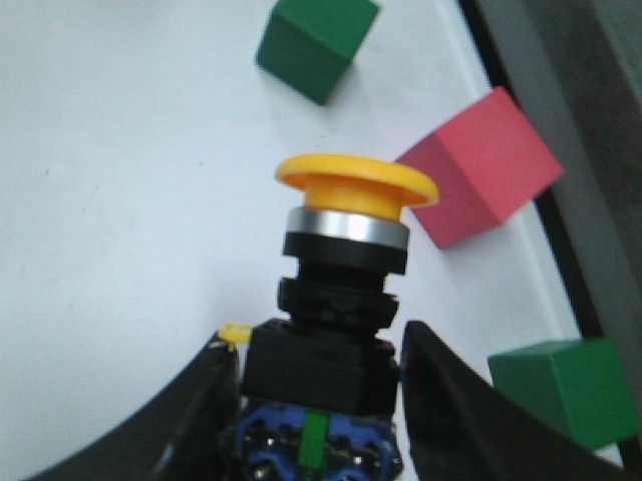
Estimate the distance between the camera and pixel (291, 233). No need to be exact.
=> 112 millimetres from the camera.
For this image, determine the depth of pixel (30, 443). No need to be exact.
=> Depth: 207 millimetres.
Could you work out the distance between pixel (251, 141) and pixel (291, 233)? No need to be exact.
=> It comes to 179 millimetres.
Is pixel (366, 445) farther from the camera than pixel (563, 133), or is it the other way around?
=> That would be pixel (563, 133).
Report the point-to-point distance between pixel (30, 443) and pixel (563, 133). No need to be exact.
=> The distance is about 332 millimetres.
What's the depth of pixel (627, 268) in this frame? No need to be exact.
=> Approximately 290 millimetres.
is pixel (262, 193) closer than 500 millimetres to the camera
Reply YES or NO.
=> YES
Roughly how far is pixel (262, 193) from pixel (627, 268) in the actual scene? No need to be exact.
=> It's about 216 millimetres.
